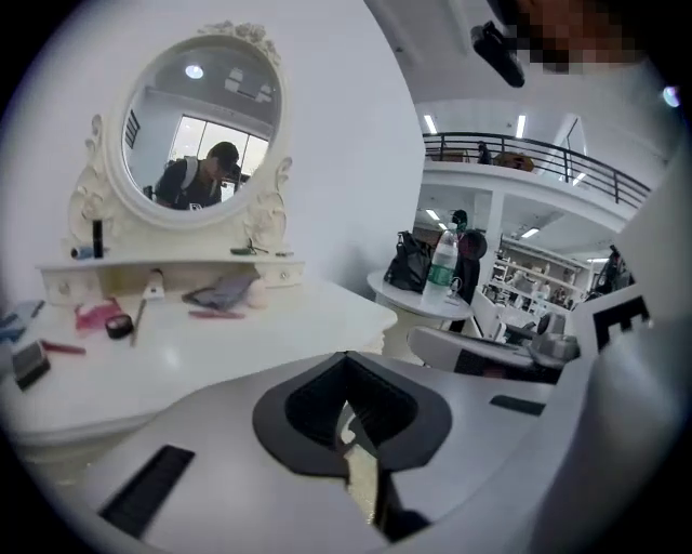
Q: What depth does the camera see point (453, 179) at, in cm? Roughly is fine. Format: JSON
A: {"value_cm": 270}
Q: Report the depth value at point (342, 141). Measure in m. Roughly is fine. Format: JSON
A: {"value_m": 0.61}
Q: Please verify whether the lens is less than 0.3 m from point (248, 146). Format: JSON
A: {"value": false}
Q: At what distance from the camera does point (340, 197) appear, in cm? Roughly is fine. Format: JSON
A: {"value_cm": 72}
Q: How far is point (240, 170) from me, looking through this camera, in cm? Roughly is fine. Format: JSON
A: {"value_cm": 39}
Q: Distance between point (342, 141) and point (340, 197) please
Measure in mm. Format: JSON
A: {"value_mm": 263}
